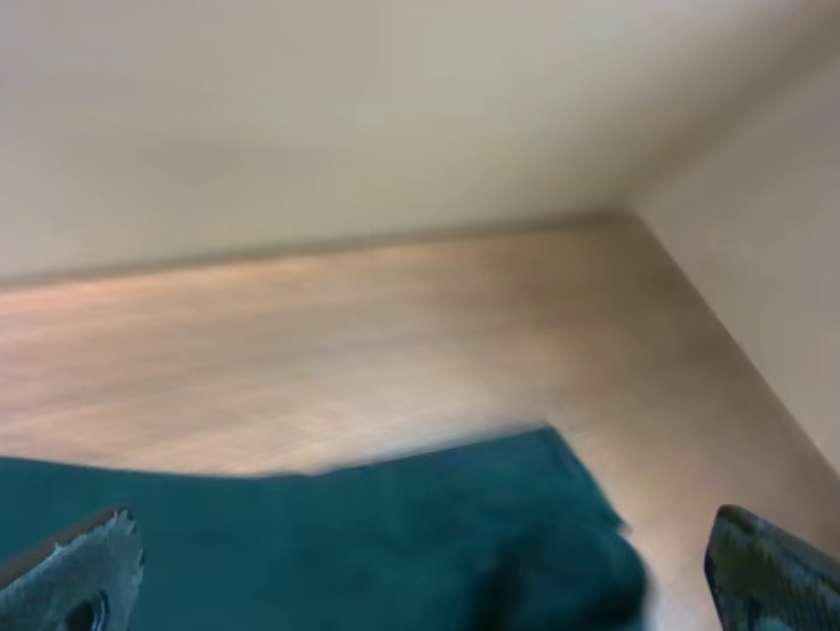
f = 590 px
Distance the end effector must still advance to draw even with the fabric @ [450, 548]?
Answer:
Around 24.5 centimetres forward.
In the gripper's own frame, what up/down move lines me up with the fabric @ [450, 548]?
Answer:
Move the gripper 26.5 centimetres down.
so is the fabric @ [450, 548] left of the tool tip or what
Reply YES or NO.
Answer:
NO.
